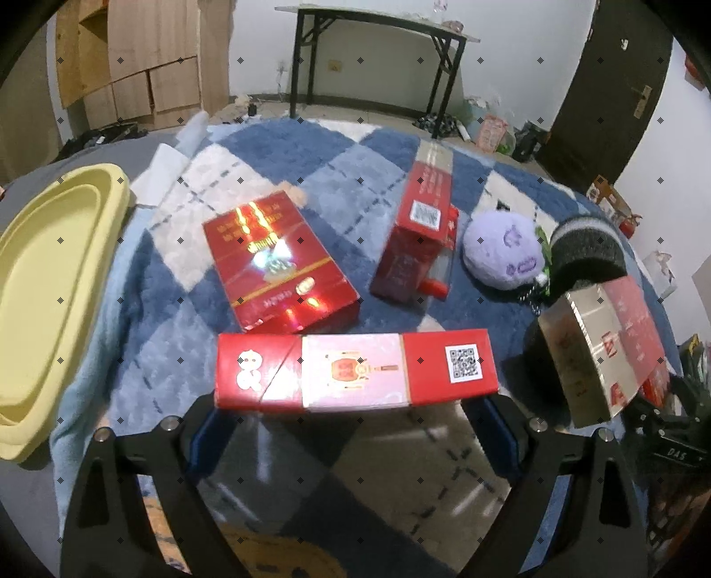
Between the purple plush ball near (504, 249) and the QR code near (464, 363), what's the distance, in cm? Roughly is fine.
around 10 centimeters

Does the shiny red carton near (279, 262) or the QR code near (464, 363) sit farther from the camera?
the shiny red carton

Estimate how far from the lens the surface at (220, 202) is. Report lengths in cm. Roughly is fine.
around 19 centimeters

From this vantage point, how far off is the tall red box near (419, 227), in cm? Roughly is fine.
around 12 centimeters

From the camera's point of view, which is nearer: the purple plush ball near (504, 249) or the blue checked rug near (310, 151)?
the purple plush ball

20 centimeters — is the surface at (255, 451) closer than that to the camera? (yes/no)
yes

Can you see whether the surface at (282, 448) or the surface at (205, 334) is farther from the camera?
the surface at (205, 334)

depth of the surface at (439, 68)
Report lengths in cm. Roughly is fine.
around 128 centimeters

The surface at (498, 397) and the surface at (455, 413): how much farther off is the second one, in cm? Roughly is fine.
around 4 centimeters

